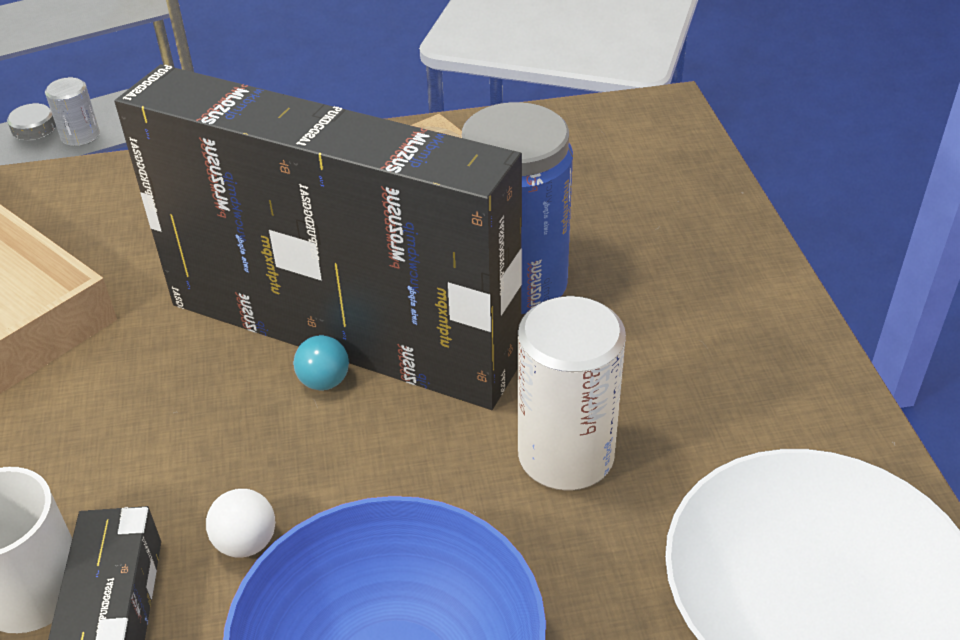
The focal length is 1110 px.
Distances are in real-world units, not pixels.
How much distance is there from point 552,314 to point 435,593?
0.18 meters

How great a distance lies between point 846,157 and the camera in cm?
244.6

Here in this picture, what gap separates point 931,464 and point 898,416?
0.04 meters

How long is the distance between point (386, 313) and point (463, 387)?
0.08 meters

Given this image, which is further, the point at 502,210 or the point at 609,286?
the point at 609,286

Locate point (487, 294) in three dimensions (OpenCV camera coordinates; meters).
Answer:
(0.005, -0.017, 0.719)

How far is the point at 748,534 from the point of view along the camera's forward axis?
2.307 feet

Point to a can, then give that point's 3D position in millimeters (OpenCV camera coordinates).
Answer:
(569, 391), at (54, 43, 671)

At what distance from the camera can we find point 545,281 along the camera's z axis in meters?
0.85

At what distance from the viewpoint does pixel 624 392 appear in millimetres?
806

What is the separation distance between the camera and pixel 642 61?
1875mm

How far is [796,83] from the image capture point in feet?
8.77

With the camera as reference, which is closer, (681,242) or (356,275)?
(356,275)

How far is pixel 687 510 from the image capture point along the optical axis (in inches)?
26.93

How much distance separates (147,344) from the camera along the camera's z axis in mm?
854

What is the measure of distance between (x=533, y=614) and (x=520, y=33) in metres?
1.50

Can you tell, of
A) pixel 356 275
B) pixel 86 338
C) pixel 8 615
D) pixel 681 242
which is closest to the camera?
pixel 8 615

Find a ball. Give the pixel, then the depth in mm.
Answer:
(321, 363), 787 mm

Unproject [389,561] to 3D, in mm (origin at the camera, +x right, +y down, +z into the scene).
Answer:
(-56, 148, 679)
